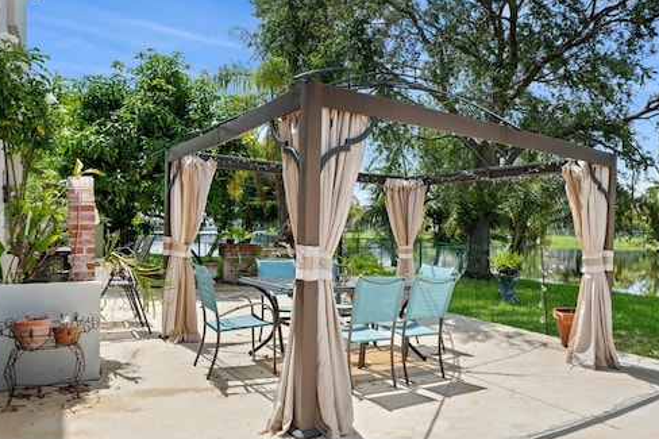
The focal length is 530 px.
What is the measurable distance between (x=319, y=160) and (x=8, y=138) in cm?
260

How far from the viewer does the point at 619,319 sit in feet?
27.2

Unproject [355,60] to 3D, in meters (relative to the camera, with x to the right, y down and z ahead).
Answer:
(0.52, -3.18, 10.54)

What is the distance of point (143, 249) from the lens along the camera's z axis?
724cm

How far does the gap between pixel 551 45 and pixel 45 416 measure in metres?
10.4

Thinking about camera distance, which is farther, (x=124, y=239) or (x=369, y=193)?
(x=369, y=193)

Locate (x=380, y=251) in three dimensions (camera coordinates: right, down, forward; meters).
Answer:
(1.42, 0.91, 14.85)

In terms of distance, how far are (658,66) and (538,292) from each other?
512 centimetres

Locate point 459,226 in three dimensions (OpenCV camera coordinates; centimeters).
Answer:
(408, 21, 1656)

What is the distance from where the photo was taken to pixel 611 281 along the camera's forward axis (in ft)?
18.0

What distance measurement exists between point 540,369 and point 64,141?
902 cm

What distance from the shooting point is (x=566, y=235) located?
53.7 ft

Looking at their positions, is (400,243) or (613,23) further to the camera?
(613,23)

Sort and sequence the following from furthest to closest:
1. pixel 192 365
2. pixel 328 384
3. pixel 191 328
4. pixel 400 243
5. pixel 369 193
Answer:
pixel 369 193 > pixel 400 243 > pixel 191 328 > pixel 192 365 > pixel 328 384

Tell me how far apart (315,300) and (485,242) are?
1121 cm

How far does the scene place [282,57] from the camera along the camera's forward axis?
11.8 m

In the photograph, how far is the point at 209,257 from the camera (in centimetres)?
1269

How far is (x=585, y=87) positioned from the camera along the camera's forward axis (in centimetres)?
1052

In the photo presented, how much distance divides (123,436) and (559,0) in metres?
10.9

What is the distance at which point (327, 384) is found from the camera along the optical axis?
3286 mm

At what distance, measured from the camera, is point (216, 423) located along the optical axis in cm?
343

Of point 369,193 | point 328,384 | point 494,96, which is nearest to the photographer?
point 328,384

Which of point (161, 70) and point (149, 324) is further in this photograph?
point (161, 70)
